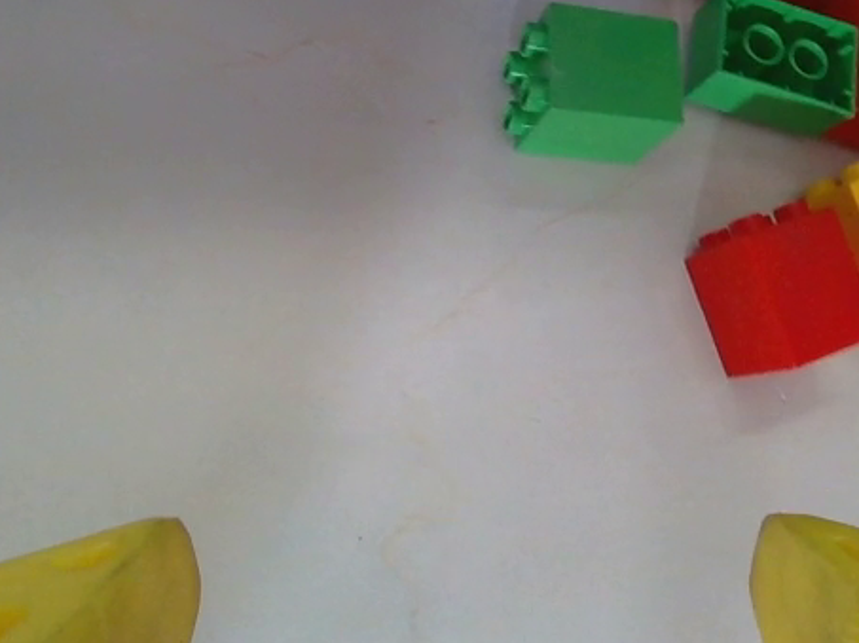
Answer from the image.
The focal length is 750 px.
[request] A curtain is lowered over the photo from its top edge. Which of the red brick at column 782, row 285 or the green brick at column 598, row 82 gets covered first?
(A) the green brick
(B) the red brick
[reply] A
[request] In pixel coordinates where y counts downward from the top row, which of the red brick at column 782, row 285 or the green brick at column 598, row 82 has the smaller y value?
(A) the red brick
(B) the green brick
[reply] B
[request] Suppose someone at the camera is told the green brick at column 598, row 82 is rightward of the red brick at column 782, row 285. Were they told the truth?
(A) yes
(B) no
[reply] B
